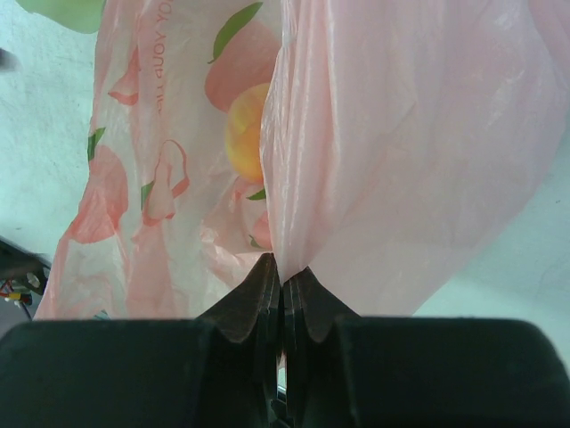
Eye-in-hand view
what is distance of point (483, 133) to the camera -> 22.9 cm
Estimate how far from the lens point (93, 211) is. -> 27.8 cm
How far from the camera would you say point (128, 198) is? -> 28.1 cm
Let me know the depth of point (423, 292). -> 27.9 cm
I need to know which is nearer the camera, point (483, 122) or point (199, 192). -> point (483, 122)
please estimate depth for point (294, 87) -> 14.6 cm
